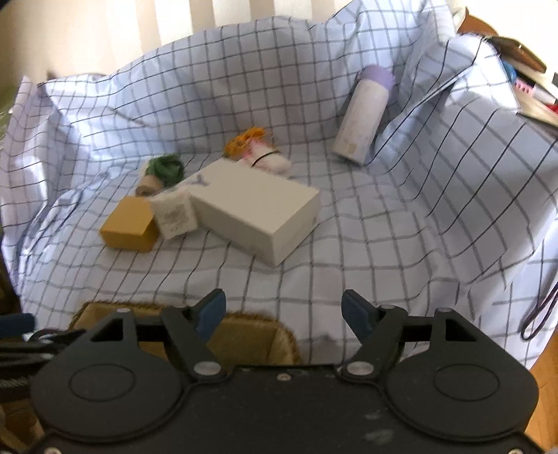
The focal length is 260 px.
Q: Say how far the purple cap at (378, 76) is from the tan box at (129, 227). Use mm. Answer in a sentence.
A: The distance from the purple cap at (378, 76) to the tan box at (129, 227) is 456 millimetres.
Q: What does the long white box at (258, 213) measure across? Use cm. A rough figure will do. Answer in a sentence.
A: The real width of the long white box at (258, 213) is roughly 10 centimetres.
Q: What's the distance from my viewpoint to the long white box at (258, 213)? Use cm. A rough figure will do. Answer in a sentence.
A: The long white box at (258, 213) is at a depth of 28 centimetres.
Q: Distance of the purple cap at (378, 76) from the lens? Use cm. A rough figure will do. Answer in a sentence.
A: From the viewpoint of this photo, the purple cap at (378, 76) is 37 centimetres away.
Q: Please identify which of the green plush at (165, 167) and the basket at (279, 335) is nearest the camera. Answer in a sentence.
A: In the depth comparison of the green plush at (165, 167) and the basket at (279, 335), the closer one is the basket.
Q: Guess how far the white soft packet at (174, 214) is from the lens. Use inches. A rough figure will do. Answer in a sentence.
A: The white soft packet at (174, 214) lies at roughly 12 inches from the camera.
